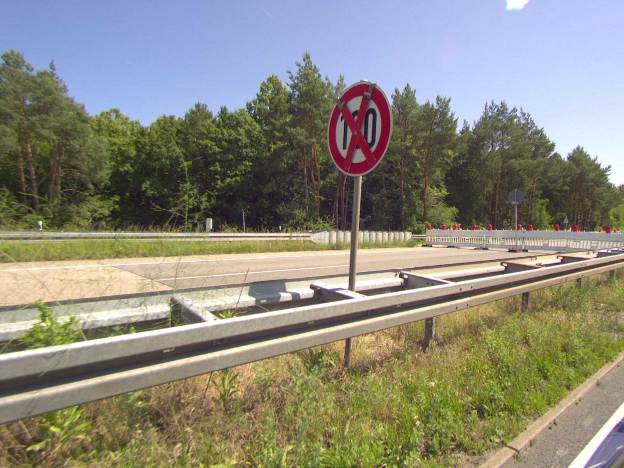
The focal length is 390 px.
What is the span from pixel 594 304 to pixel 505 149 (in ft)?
142

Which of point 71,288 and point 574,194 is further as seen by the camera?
point 574,194

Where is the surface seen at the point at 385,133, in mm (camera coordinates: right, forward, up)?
(567, 2982, 747)

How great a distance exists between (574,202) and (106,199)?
7385cm

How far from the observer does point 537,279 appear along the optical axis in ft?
17.4

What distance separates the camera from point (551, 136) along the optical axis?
174 feet

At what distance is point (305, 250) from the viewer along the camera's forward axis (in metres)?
17.9

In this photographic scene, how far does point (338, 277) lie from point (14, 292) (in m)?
5.68

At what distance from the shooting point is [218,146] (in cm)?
3755

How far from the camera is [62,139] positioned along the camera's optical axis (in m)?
31.9

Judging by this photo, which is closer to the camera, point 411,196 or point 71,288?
point 71,288

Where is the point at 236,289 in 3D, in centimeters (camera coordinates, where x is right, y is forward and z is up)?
(-129, 671, -91)

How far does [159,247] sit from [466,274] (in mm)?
11579

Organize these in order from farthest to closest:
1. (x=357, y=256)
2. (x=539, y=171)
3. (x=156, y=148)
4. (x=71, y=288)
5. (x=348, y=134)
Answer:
1. (x=539, y=171)
2. (x=156, y=148)
3. (x=357, y=256)
4. (x=71, y=288)
5. (x=348, y=134)

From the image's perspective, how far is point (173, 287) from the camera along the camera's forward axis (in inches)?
268

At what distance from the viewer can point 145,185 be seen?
38031 mm

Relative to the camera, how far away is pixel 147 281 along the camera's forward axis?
7.46 m

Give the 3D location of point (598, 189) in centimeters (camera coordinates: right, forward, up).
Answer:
(5259, 6971, 778)

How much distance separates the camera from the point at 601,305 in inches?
278

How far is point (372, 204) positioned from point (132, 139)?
1081 inches

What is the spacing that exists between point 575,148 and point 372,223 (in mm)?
52875

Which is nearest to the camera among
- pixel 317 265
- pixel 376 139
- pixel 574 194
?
pixel 376 139

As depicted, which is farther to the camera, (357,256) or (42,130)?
(42,130)
